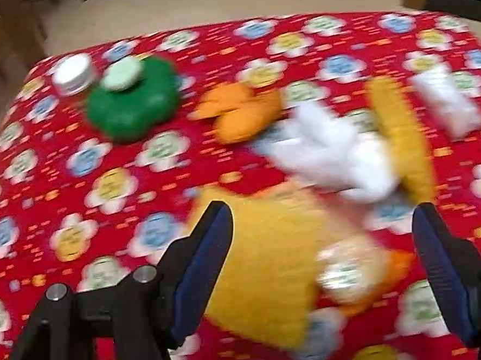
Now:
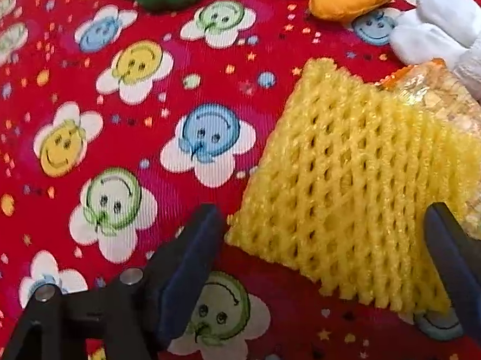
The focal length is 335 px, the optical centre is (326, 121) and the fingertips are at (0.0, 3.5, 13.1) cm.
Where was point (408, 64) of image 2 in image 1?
[283, 171]
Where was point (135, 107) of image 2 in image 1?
[114, 216]
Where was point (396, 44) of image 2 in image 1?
[276, 156]
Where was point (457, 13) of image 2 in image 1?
[314, 127]
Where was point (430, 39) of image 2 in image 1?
[299, 149]
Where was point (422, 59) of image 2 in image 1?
[292, 167]
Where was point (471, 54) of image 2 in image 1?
[321, 160]
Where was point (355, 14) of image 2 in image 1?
[247, 136]
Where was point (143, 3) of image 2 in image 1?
[111, 138]
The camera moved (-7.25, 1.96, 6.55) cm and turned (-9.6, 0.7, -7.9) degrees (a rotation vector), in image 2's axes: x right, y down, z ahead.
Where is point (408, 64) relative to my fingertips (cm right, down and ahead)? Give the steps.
Match in image 1: (283, 171)
Lens distortion: small
Corrected for the turn = (283, 171) rotated by (9.6, -0.7, 7.9) degrees = (277, 108)
Disparity in x = 277 - 408 = -131 px
Pixels from centre = 277 - 326 = -49 px
Depth = (focal length * move right - pixels from centre * move ahead) / disparity = (335 * (-7.25) - (-49) * 6.55) / (-131) = (-2428.75 - (-320.95)) / (-131) = -2107.8 / (-131) = 16.1 cm
Right of the camera = (x - centre x) * depth / focal length = (408 - 326) * 16.1 / 335 = 3.9 cm
Down from the camera = (y - centre y) * depth / focal length = (64 - 121) * 16.1 / 335 = -2.7 cm
Offset = (right, down, depth) - fingertips = (3.9, -2.7, 16.1) - (0.0, 3.5, 13.1) = (3.9, -6.2, 3.0) cm
Between the fingers? no
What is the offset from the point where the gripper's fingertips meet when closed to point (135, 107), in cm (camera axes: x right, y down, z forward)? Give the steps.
Match in image 1: (114, 216)
Lens distortion: too large to triangulate
Depth ≈ 13.6 cm
Right of the camera ≈ -8.8 cm
Down from the camera ≈ -0.6 cm
Offset = (right, down, depth) - fingertips = (-8.8, -0.6, 13.6) - (0.0, 3.5, 13.1) = (-8.8, -4.1, 0.5) cm
Between the fingers? no
